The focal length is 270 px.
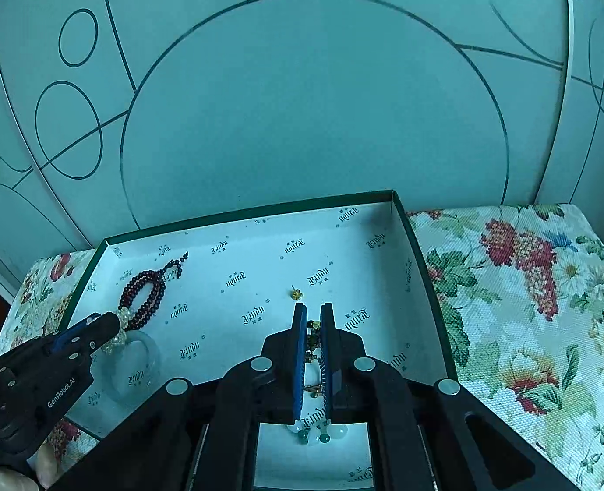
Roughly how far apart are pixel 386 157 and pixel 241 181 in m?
0.156

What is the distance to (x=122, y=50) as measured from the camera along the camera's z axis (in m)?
0.170

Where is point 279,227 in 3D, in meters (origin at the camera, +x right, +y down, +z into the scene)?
(-0.021, -0.016, 0.247)

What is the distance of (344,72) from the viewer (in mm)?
197

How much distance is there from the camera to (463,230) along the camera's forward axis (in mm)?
220

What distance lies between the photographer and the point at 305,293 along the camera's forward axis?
206 millimetres

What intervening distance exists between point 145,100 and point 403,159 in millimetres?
276

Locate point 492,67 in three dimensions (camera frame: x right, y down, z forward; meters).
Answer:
(0.179, -0.171, 0.166)

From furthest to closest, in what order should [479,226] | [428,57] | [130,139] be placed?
1. [130,139]
2. [479,226]
3. [428,57]

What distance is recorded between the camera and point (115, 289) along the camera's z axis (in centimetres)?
25.2

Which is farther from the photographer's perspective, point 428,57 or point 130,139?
point 130,139

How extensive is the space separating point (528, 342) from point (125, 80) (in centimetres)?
42.6

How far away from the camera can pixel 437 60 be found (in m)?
0.175

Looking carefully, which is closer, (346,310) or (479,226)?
(346,310)

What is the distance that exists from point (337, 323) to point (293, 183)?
6.29 inches

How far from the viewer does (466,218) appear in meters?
0.228

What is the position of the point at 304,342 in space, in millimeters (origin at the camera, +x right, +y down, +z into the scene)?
(1, 37, 98)

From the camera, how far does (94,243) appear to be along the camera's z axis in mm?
378

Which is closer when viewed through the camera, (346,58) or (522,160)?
(346,58)

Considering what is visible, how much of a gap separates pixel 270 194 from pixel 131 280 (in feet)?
0.589

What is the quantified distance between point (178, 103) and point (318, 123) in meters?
0.141

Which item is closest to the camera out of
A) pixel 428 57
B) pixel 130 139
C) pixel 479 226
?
pixel 428 57

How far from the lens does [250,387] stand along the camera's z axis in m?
0.069
